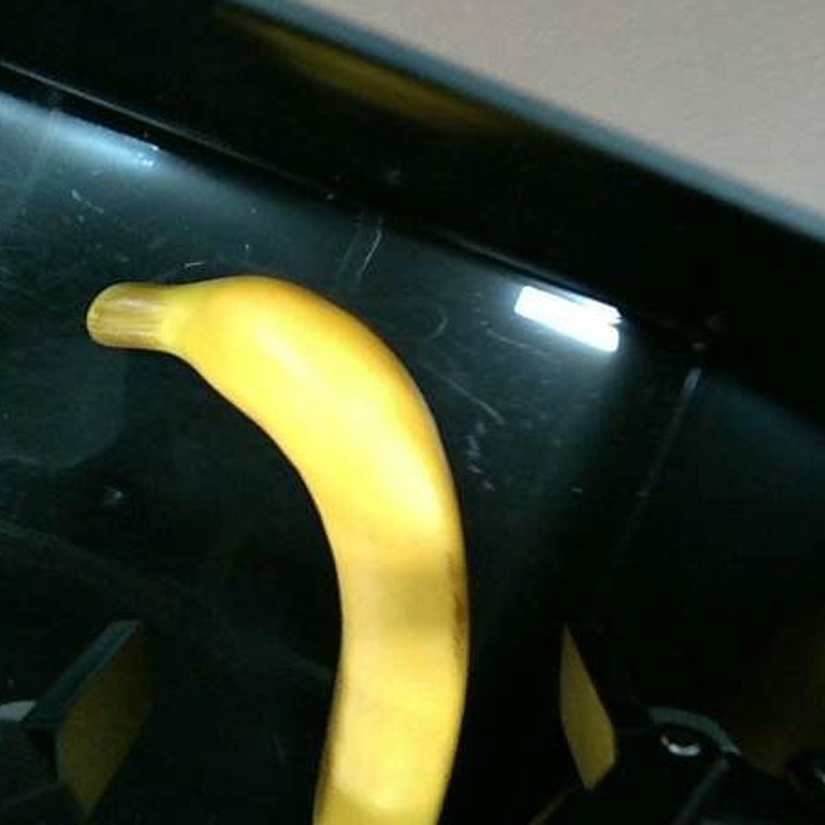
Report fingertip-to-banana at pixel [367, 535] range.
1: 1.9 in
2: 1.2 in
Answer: 2
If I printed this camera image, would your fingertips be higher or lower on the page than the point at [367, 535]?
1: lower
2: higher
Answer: 1
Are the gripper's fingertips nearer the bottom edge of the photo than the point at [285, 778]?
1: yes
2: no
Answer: 2
